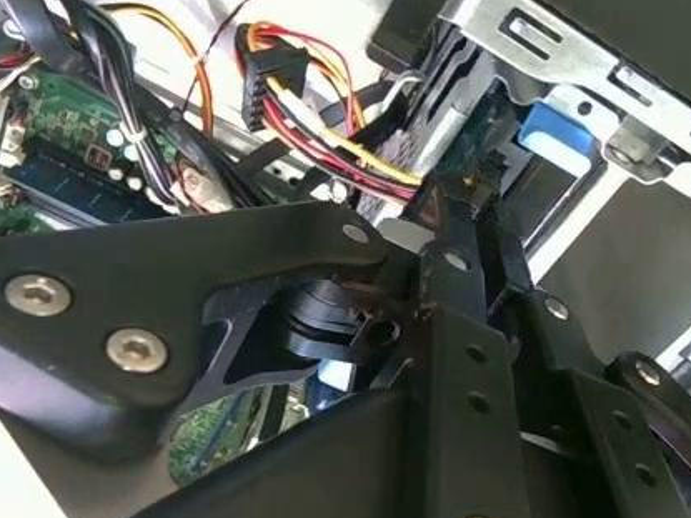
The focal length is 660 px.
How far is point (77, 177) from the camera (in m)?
0.30
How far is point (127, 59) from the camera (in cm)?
23.1
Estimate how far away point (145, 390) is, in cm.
6.6
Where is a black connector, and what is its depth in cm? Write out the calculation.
Position in the image: (283, 62)
Endpoints: (243, 78), (305, 73)
Span in the image = sqrt((305 - 243)^2 + (78 - 73)^2) = 62 px
Physical span: about 1.5 cm
Depth = focal length * physical span / span in the image = 660 * 1.5 / 62 = 16.0 cm
